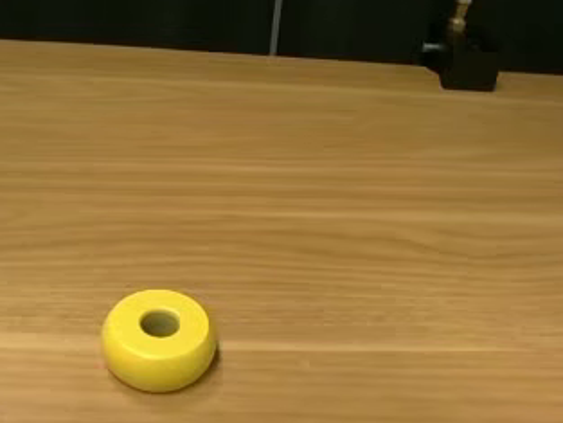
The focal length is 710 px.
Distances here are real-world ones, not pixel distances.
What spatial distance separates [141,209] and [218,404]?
0.144 m

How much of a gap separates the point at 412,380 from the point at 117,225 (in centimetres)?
17.2

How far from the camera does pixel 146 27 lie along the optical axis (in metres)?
0.655

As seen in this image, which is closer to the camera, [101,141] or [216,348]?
[216,348]

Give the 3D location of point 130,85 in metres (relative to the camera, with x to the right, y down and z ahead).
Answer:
(-0.115, -0.096, 0.528)

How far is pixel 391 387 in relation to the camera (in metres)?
0.309

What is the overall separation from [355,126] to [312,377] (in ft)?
0.841

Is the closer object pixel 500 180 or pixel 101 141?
pixel 101 141

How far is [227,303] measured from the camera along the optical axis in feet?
1.114

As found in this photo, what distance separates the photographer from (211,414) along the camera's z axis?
281 millimetres

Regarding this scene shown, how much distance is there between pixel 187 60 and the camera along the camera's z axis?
58.4 centimetres

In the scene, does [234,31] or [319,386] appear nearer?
[319,386]

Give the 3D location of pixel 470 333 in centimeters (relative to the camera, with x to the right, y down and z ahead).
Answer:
(9.0, 5.9, 34.7)

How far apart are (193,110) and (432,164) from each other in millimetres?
171

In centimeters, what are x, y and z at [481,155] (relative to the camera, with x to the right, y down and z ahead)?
(13.9, -3.9, 51.0)

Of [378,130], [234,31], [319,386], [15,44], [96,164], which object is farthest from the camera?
[234,31]

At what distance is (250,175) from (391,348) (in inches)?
6.18

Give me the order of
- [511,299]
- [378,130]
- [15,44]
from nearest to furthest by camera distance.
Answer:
[511,299] < [378,130] < [15,44]

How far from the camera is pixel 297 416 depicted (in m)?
0.287

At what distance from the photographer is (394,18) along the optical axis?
2.252 ft

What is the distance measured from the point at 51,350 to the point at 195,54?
1.179 feet

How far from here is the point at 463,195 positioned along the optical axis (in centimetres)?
45.9

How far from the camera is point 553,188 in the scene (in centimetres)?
48.5
